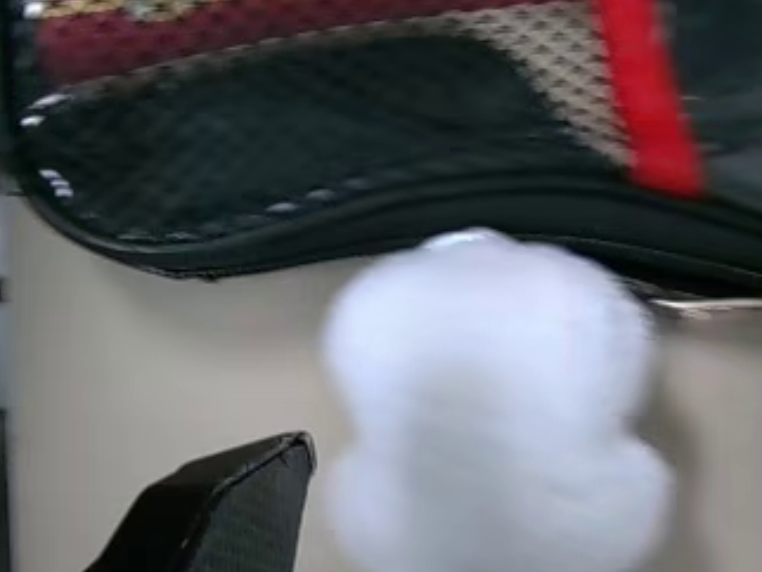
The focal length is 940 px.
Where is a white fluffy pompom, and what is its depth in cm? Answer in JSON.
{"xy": [502, 495], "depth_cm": 15.8}
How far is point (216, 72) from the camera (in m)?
0.174
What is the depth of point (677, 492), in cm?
17.9
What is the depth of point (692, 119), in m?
0.178
